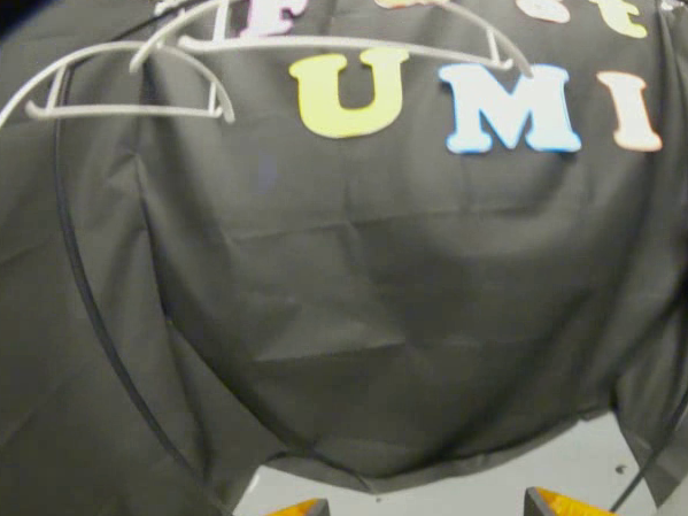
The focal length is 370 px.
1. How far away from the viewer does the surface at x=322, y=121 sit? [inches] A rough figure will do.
38 in.
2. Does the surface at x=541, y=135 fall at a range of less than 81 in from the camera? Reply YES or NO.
YES.
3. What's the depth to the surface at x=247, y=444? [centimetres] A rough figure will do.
119 cm.
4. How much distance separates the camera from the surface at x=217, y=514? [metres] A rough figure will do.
0.98 m.
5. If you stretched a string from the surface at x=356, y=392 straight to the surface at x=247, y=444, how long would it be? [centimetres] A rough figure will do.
57 cm.
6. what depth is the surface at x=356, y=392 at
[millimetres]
1006 mm.
